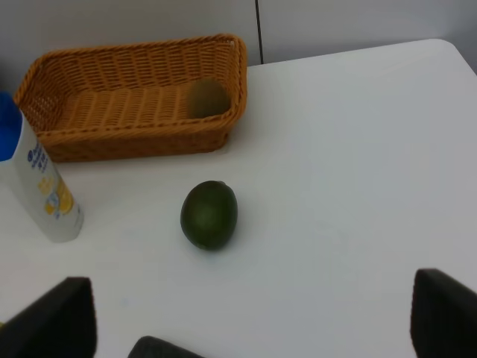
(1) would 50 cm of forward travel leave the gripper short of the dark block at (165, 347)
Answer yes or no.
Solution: No.
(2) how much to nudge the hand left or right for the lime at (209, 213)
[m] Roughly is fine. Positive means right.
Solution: -0.02
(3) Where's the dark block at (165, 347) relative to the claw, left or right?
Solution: left
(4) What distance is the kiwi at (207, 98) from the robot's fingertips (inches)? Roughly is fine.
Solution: 17
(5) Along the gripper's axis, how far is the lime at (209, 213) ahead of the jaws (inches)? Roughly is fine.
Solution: 11
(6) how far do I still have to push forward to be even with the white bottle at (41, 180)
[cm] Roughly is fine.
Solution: 29
